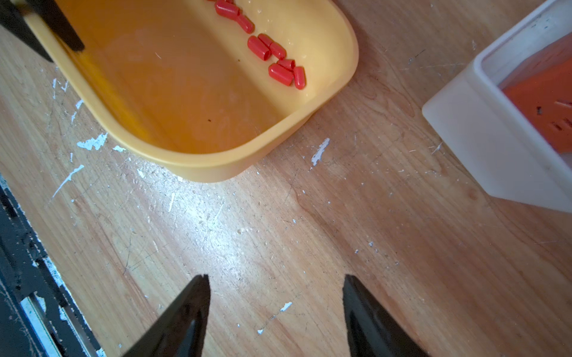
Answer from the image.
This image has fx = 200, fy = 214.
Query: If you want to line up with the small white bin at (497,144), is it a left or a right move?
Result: Right.
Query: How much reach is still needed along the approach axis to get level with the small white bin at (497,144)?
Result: 0.063m.
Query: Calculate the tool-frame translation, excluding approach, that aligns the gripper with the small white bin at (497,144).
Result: 0.141m right, 0.046m up.
